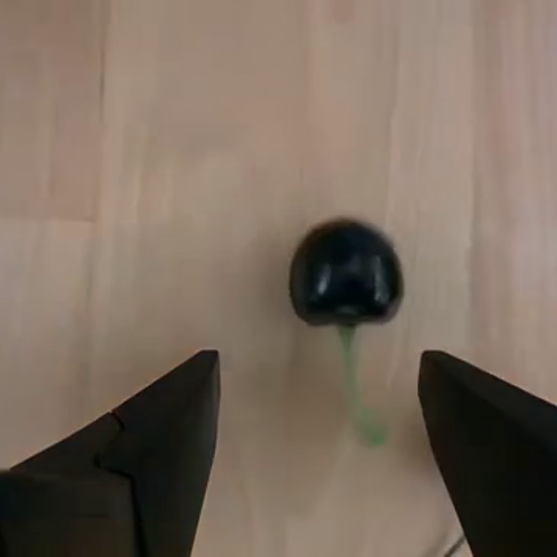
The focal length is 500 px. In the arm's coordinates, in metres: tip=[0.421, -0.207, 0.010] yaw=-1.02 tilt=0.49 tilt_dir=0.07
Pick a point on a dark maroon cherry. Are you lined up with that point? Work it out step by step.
Dark maroon cherry: pixel (345, 274)
Going straight down, the gripper lands at: (292, 366)
Gap right in the image ≈ 0.008 m
Gap up in the image ≈ 0.020 m
Image right, in the arm's axes = (cos(yaw), sin(yaw)) = (cos(-1.02), sin(-1.02)) = (0.523, -0.852)
Image up, in the arm's axes = (-sin(yaw), cos(yaw)) = (0.852, 0.523)
Move = gap right × image right + gap up × image up = 0.008 × (0.523, -0.852) + 0.020 × (0.852, 0.523) = (0.021, 0.004) m
Goal = tip + move = (0.421, -0.207) + (0.021, 0.004) = (0.442, -0.203) m
Distance to move = √(0.021² + 0.004²) = 0.021 m
Lined up (within 0.02 m)? 0.021 ≥ 0.02, so no
